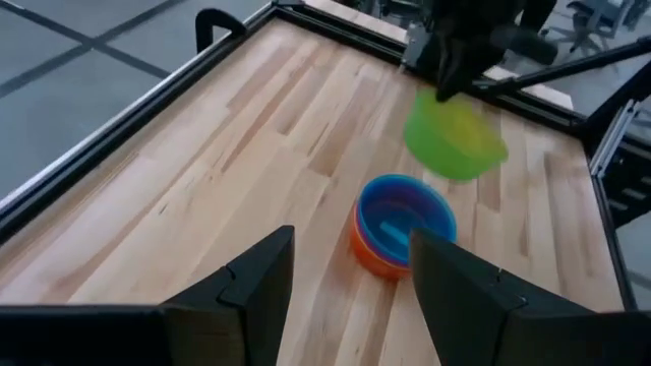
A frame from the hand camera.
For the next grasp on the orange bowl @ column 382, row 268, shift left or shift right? right
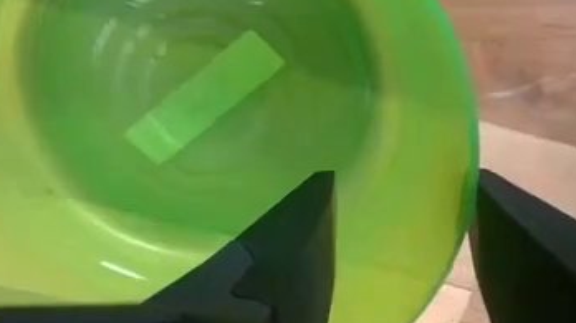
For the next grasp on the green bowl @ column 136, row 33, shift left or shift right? left
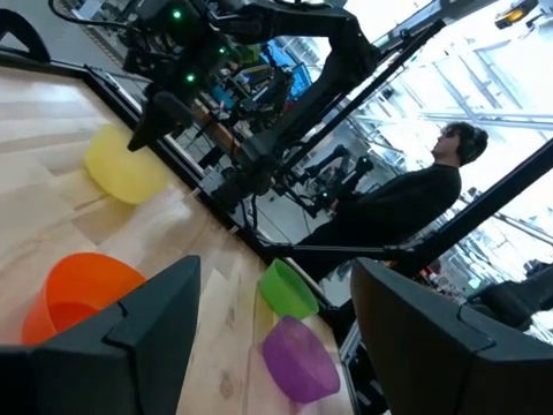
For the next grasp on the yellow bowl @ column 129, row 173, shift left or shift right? left
